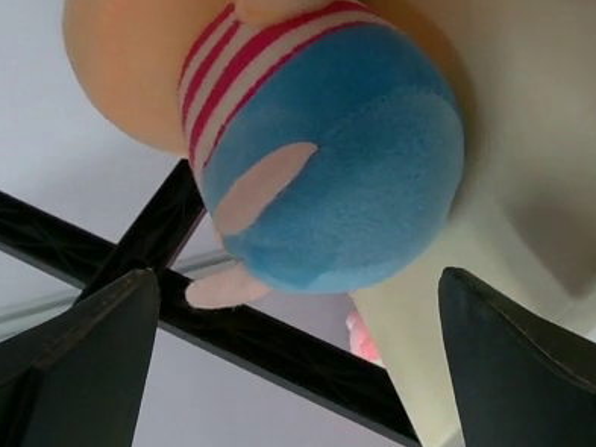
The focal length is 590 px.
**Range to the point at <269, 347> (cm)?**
27.1 cm.

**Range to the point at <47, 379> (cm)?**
8.5 cm.

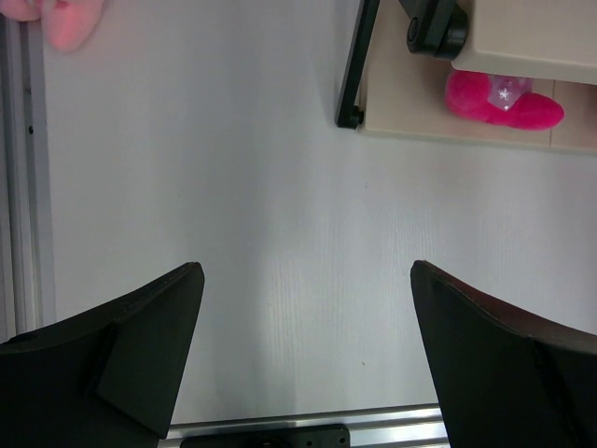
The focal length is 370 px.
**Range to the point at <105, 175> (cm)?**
39.5 cm.

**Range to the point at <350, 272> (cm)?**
43.5 cm.

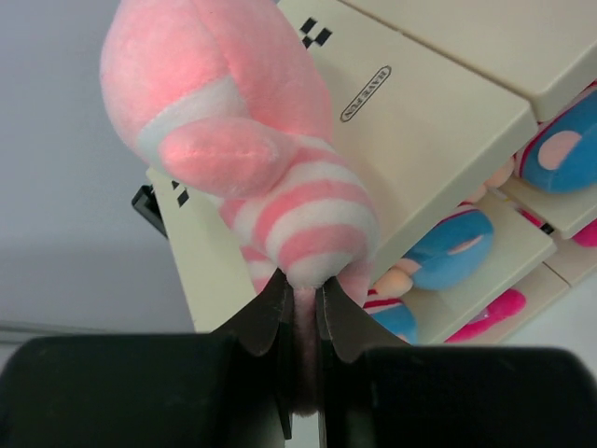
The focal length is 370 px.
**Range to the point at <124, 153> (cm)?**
50.1 cm.

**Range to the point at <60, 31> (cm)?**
38.7 cm.

